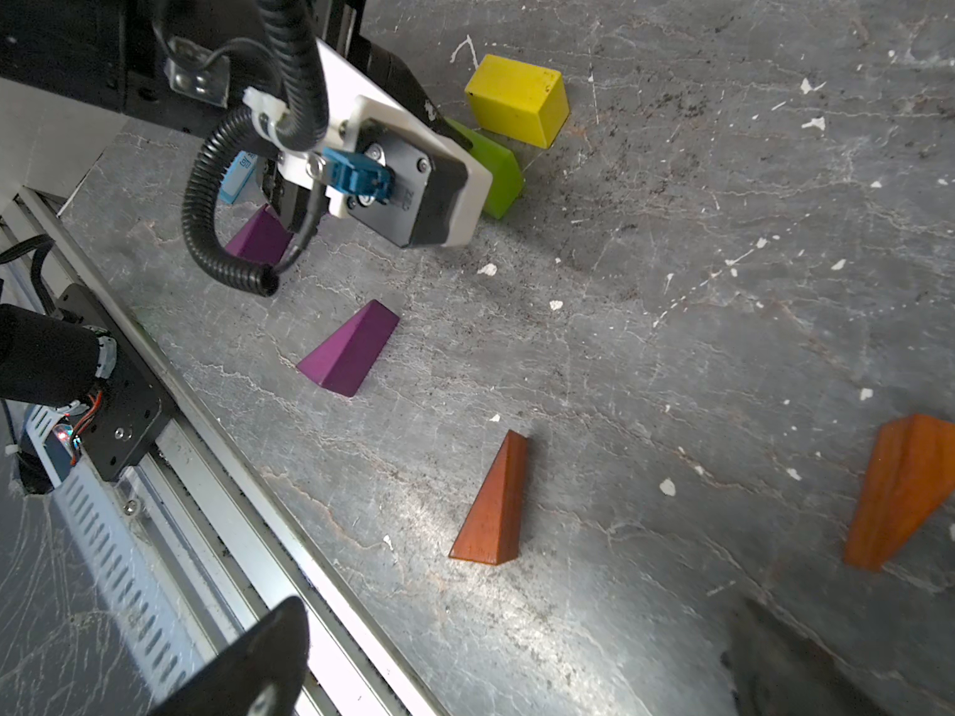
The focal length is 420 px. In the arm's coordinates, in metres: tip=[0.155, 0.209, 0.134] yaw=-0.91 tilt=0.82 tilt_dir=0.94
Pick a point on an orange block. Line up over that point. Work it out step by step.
Orange block: at (930, 451)
Spot straight below the gripper: (598, 565)
Gap right in the picture ≈ 0.129 m
Gap up in the picture ≈ 0.043 m
Picture right, in the arm's axes = (cos(yaw), sin(yaw)) = (cos(-0.91), sin(-0.91)) = (0.614, -0.790)
Picture up, in the arm's axes = (-sin(yaw), cos(yaw)) = (0.790, 0.614)
Move = gap right × picture right + gap up × picture up = 0.129 × (0.614, -0.790) + 0.043 × (0.790, 0.614) = (0.113, -0.076) m
New position = tip + move = (0.155, 0.209) + (0.113, -0.076) = (0.268, 0.133) m
Distance to move = √(0.113² + (-0.076)²) = 0.136 m
Lined up to begin with (within 0.02 m)? 0.136 ≥ 0.02, so no
